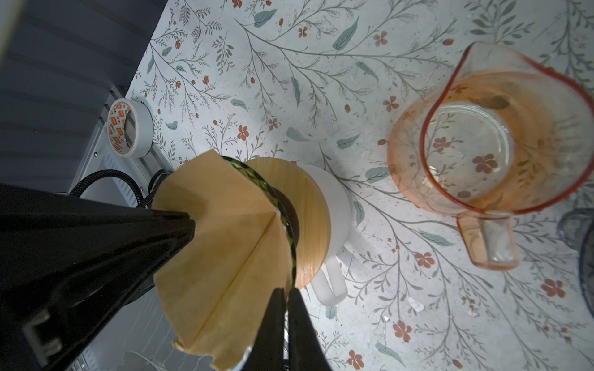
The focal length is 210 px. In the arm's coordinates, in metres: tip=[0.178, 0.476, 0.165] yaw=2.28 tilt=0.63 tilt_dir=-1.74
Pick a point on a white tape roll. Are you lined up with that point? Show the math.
White tape roll: at (128, 125)
Going straight down, the gripper lands at: (317, 259)
Error right in the image ≈ -0.382 m
Error up in the image ≈ 0.147 m
Image right, in the arm's axes = (cos(yaw), sin(yaw)) = (cos(2.28), sin(2.28)) = (-0.651, 0.759)
Image up, in the arm's axes = (-sin(yaw), cos(yaw)) = (-0.759, -0.651)
Move = error right * image right + error up * image up = -0.382 * (-0.651, 0.759) + 0.147 * (-0.759, -0.651) = (0.137, -0.386) m
Target = tip + move = (0.178, 0.476) + (0.137, -0.386) = (0.315, 0.090) m
Length of the move = sqrt(0.137^2 + (-0.386)^2) = 0.410 m
Lined up (within 0.02 m)? 0.410 >= 0.02, so no
